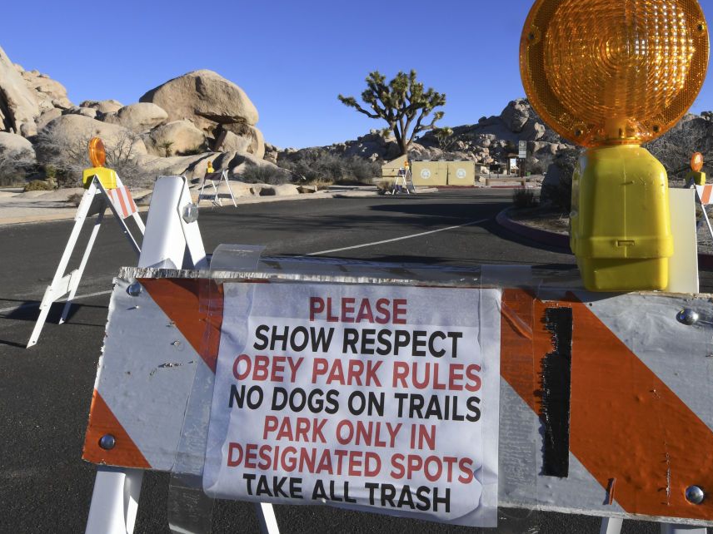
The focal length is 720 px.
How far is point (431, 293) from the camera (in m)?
0.722
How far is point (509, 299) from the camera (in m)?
0.707
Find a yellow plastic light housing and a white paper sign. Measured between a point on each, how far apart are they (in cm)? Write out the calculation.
Yellow plastic light housing: pixel (615, 104), depth ≈ 71.7 cm
White paper sign: pixel (359, 400), depth ≈ 71.7 cm
Difference across the image ≈ 38.8 cm
Depth difference = 71.7 − 71.7 = 0.0 cm
Straight-line distance = √(difference across the image² + depth difference²) = √(38.8² + 0.0²) = 38.8 cm
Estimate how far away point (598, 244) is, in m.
0.653
